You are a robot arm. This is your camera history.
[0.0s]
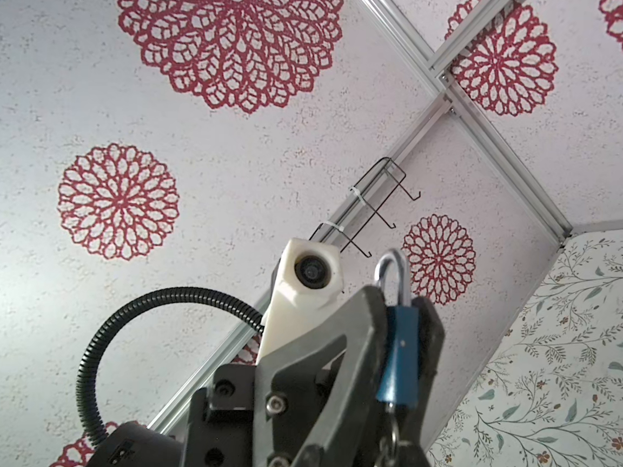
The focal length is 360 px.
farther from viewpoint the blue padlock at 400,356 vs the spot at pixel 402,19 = spot at pixel 402,19
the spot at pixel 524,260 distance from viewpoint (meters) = 0.729
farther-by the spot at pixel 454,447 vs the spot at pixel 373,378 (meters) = 0.439
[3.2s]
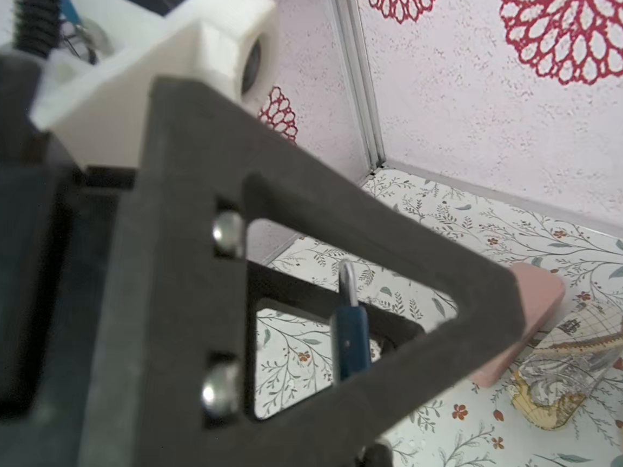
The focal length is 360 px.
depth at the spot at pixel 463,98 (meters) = 0.589
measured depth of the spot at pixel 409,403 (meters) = 0.058
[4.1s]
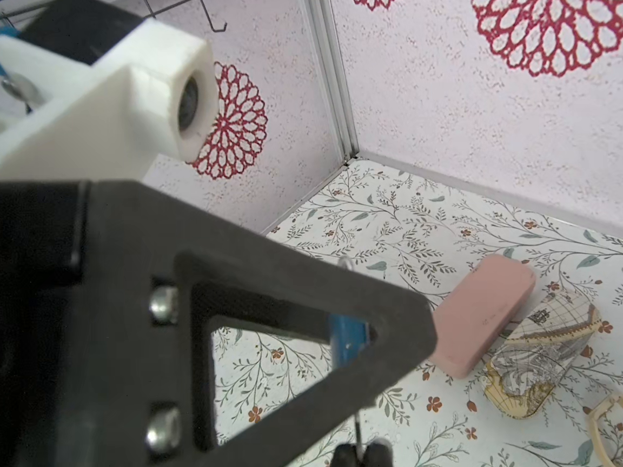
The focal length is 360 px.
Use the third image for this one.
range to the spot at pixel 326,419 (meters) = 0.070
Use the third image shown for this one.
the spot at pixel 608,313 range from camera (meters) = 0.374
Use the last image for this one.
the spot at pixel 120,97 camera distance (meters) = 0.114
